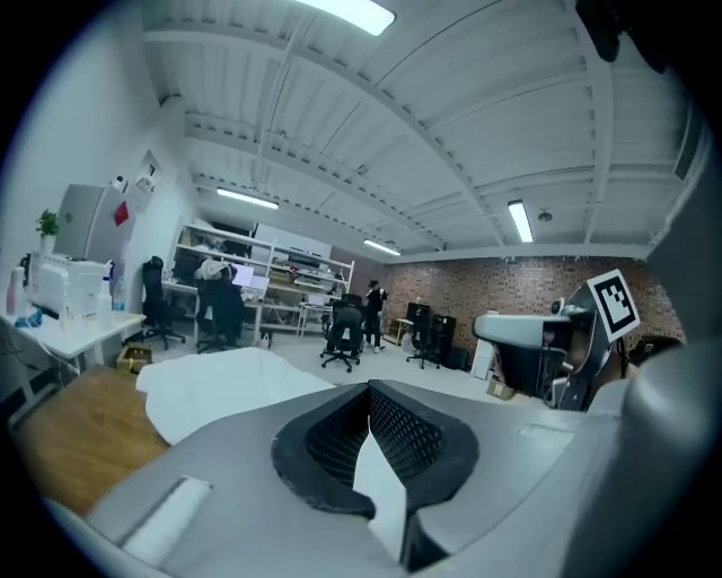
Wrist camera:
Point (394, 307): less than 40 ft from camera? Yes.
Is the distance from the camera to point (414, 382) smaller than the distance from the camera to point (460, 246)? Yes.
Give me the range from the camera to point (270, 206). From where the picture was taken, point (270, 206) is about 8.8 ft away.
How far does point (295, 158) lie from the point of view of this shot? The distance between the lens and point (295, 158) is 6.5 ft.
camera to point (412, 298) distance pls The distance between the lens and point (412, 298) is 15.4 ft.
